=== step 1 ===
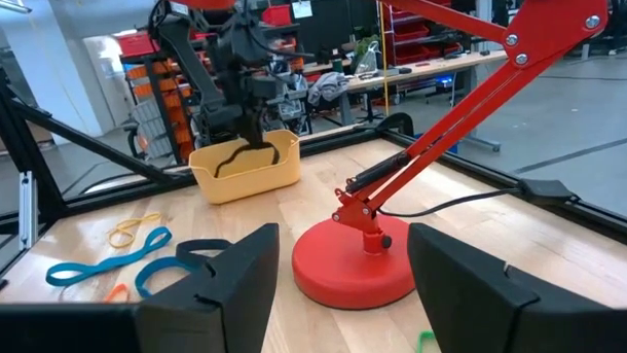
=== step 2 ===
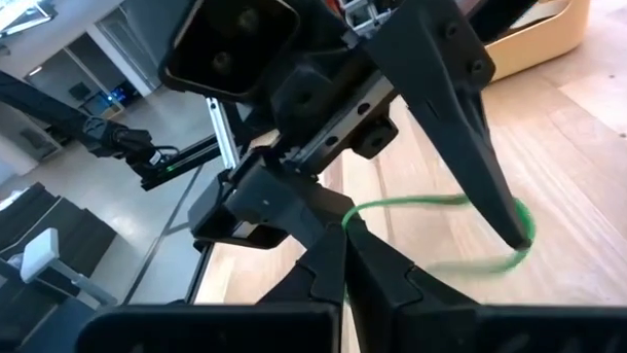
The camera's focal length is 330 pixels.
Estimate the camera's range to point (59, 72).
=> Approximately 4.47 m.
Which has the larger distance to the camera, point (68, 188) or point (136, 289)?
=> Point (68, 188).
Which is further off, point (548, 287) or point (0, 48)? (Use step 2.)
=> Point (0, 48).
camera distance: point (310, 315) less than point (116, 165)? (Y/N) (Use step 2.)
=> Y.
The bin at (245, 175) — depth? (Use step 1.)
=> Approximately 0.57 m.
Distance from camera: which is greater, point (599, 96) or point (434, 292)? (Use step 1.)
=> Point (599, 96).
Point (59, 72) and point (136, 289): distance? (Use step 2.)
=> Approximately 4.03 m.
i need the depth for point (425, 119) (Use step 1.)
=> Approximately 3.61 m.
